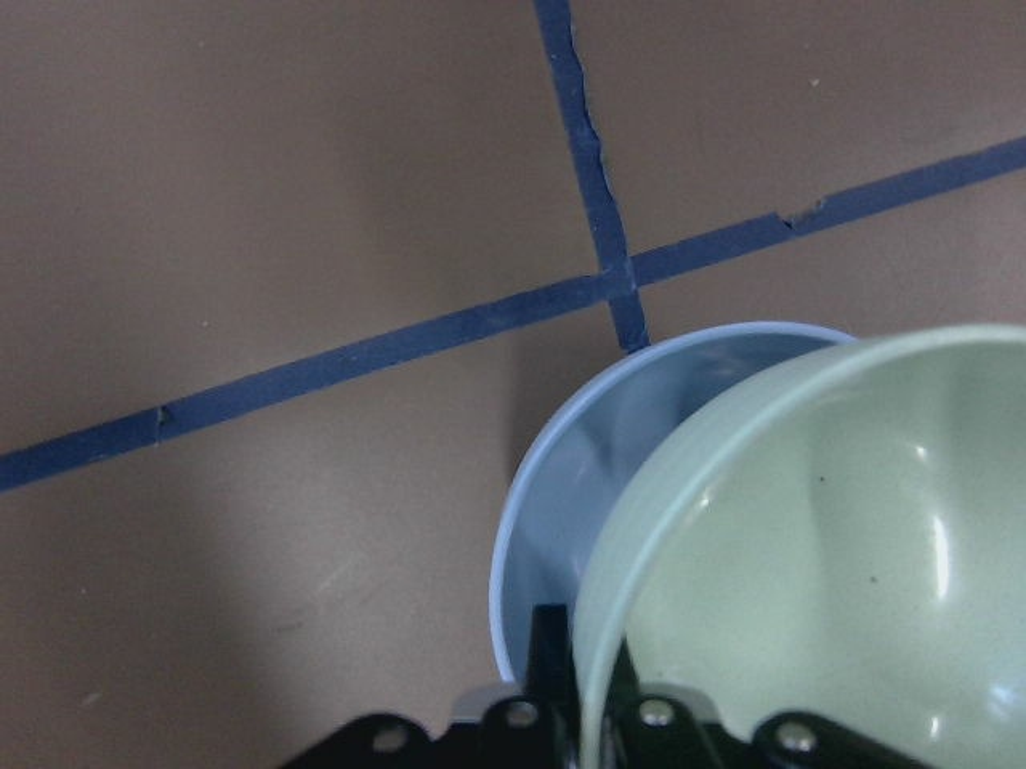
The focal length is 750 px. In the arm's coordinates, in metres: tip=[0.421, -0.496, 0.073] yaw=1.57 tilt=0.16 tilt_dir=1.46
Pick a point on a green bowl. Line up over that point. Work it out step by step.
Green bowl: pixel (813, 551)
Going straight down, the gripper lands at: (535, 579)
Error right in the picture ≈ 0.068 m
Error up in the picture ≈ 0.010 m
Picture right, in the arm's axes = (cos(yaw), sin(yaw)) = (cos(1.57), sin(1.57)) = (0.001, 1.000)
Picture up, in the arm's axes = (-sin(yaw), cos(yaw)) = (-1.000, 0.001)
Move = error right * picture right + error up * picture up = 0.068 * (0.001, 1.000) + 0.010 * (-1.000, 0.001) = (-0.010, 0.068) m
Goal = tip + move = (0.421, -0.496) + (-0.010, 0.068) = (0.411, -0.428) m
Distance to move = sqrt((-0.010)^2 + 0.068^2) = 0.069 m
Lined up before moving (within 0.02 m)? 0.069 >= 0.02, so no
